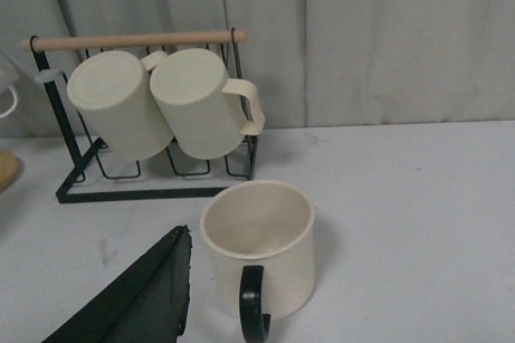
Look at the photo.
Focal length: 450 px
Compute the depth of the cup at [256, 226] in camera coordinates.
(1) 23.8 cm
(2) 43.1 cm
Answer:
2
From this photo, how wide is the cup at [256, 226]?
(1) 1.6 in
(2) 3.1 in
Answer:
2
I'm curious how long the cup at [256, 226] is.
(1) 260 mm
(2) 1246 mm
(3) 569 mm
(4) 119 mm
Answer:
4
